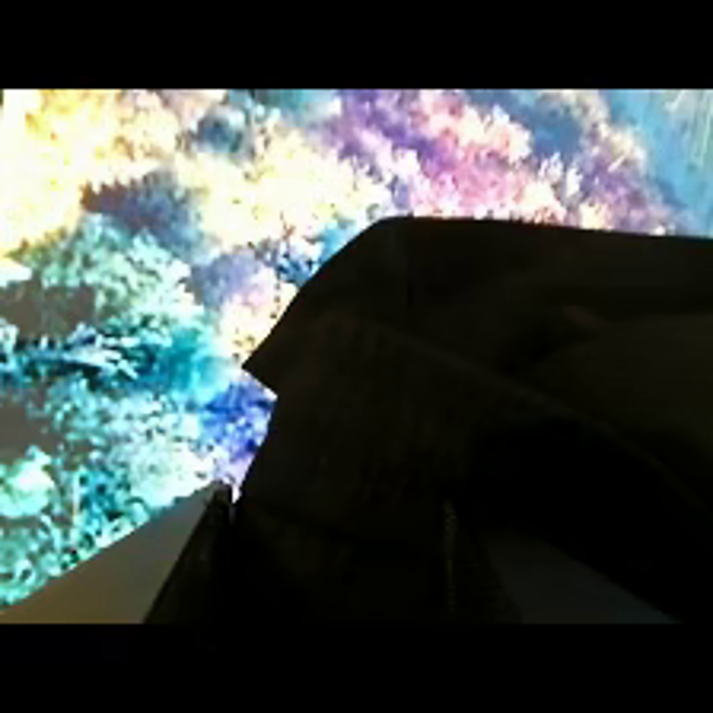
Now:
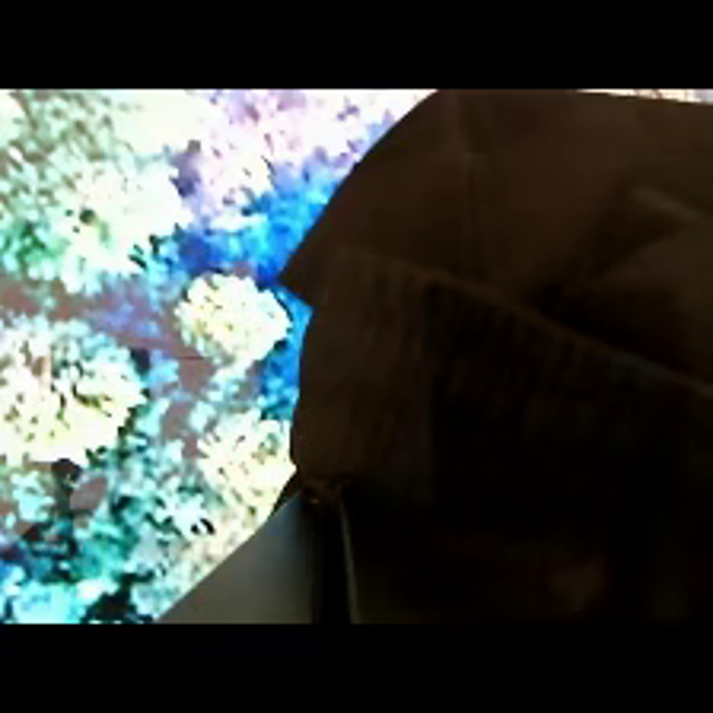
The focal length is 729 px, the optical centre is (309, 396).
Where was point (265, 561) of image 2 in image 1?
on the gripper
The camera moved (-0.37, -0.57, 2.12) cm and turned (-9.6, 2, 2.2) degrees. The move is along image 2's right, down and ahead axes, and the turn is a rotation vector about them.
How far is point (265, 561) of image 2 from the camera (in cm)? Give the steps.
Same point in image 1: it moves with the camera, so can't triangulate
Estimated depth ≈ 12.0 cm
